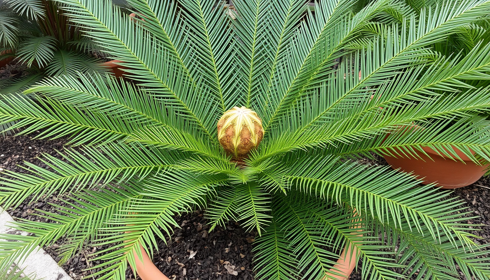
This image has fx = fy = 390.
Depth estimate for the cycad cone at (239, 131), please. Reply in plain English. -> It's about 1.37 m away.
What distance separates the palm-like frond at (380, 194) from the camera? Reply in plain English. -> Depth: 1.15 m.
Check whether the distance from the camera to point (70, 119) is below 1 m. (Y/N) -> N
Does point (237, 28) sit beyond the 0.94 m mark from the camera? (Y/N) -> Y
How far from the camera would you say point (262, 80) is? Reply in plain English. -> It's 1.71 m away.
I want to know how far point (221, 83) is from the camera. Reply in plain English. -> It's roughly 1.64 m from the lens.
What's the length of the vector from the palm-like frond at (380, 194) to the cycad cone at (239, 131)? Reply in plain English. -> That's roughly 0.51 m.
